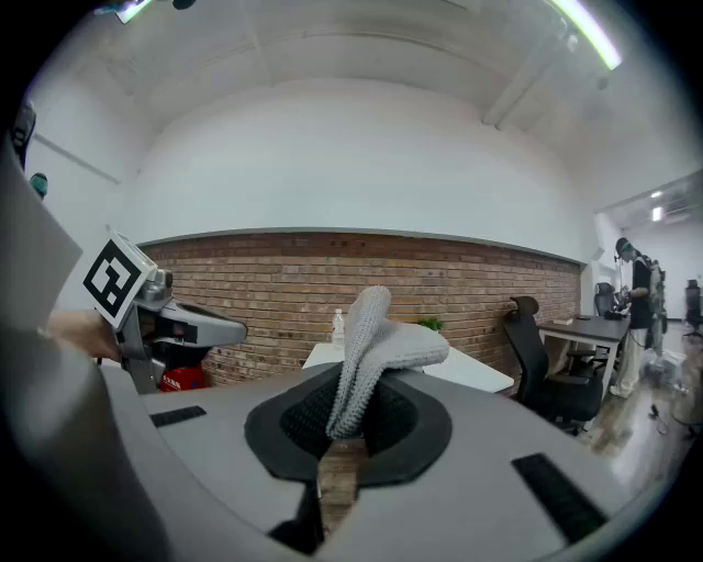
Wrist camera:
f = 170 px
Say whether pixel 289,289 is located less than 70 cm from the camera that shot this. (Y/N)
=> N
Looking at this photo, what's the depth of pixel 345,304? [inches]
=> Close to 39.9 in.
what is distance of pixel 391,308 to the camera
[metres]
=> I'd estimate 1.020 m.
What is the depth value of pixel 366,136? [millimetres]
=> 941 mm or so.
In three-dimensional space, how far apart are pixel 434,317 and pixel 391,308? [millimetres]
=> The distance is about 306 mm.
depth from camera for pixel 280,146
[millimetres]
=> Roughly 905 mm from the viewpoint.
